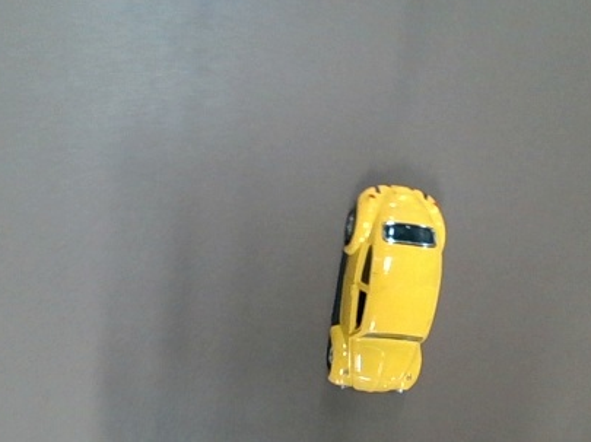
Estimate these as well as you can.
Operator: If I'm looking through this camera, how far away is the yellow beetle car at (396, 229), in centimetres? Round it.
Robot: 27 centimetres
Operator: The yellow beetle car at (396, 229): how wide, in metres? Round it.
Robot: 0.05 metres
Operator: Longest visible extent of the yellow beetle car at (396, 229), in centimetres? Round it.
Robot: 11 centimetres
